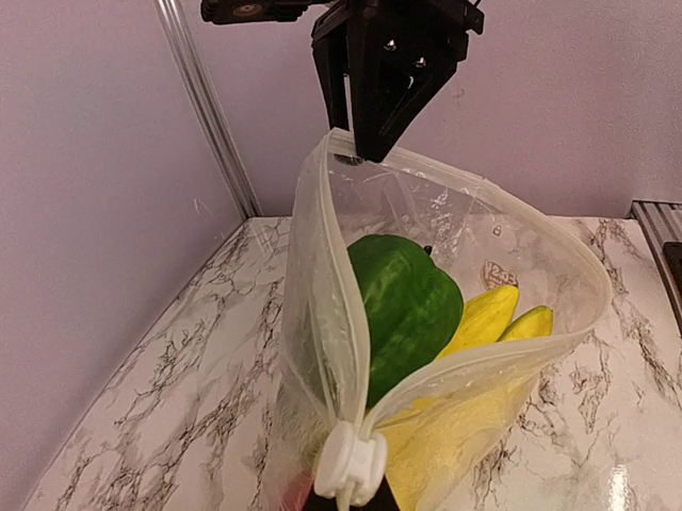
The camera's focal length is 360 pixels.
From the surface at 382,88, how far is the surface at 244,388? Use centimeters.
Somewhere around 33.4 cm.

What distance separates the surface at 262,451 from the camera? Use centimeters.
I'd say 30.8 cm.

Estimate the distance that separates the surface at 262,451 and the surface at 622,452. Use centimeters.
The distance is about 32.7 cm.

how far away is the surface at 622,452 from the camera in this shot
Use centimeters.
Depth: 20.8 cm.

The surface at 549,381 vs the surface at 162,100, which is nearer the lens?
It looks like the surface at 549,381 is nearer.

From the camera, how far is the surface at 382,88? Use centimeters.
The camera is 19.0 cm from the surface at 382,88.

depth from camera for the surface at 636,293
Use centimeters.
About 32.5 cm from the camera.

